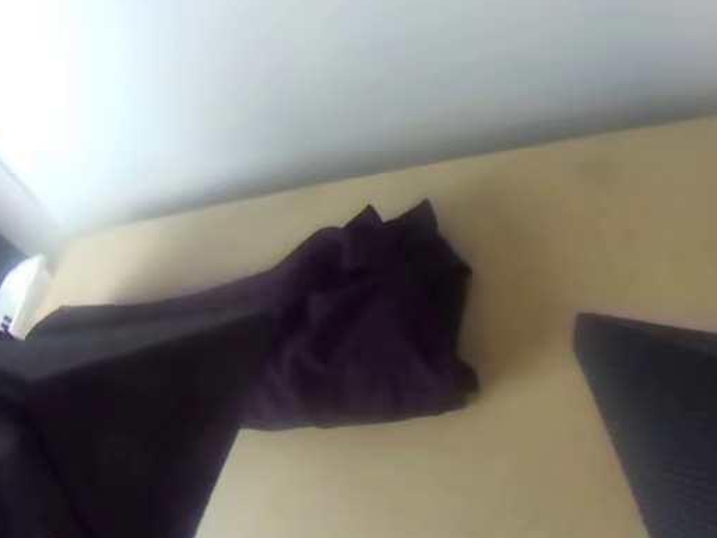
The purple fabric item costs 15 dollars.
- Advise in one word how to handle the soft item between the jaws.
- Gently
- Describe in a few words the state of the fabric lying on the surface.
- Crumpled and bunched up
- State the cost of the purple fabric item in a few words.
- 15 dollars
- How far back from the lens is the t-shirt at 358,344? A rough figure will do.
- 33 cm
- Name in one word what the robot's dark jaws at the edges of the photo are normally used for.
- Gripping
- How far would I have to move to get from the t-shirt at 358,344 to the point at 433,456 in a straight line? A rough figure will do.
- 9 cm
